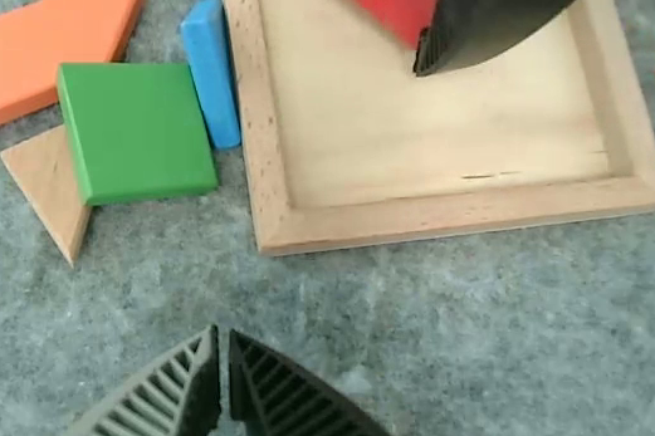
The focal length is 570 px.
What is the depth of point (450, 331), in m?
0.16
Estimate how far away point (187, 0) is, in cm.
17.2
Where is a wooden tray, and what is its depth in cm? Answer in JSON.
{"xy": [270, 157], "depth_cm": 15.4}
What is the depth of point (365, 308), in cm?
15.4
